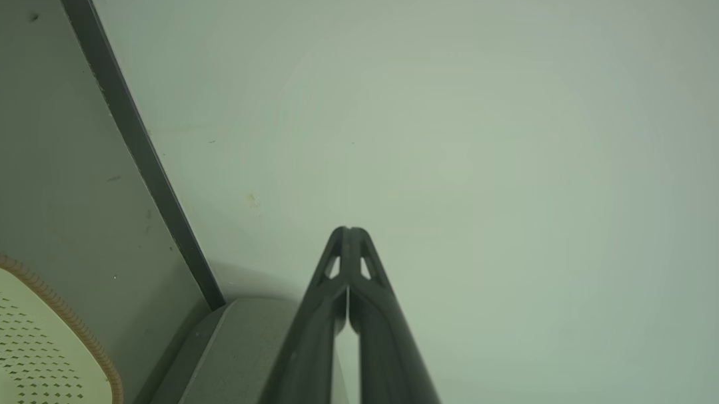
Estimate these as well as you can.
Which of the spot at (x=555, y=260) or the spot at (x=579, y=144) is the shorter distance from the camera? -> The spot at (x=579, y=144)
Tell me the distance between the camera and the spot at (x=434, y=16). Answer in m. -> 0.486 m
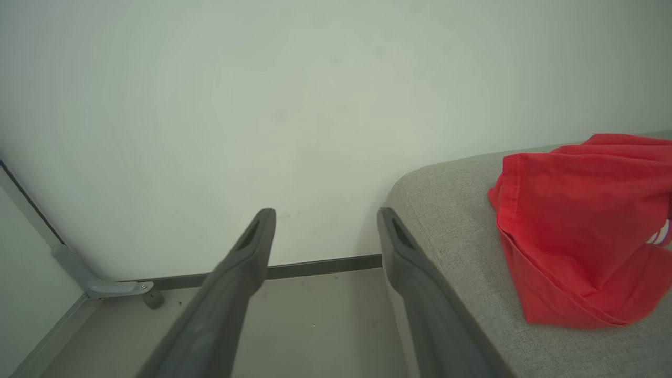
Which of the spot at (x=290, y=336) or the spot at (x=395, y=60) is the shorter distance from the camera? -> The spot at (x=395, y=60)
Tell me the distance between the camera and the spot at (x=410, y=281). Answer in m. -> 0.074 m
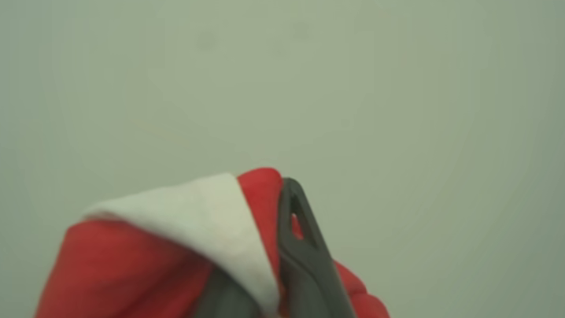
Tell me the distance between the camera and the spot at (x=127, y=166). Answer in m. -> 0.583 m
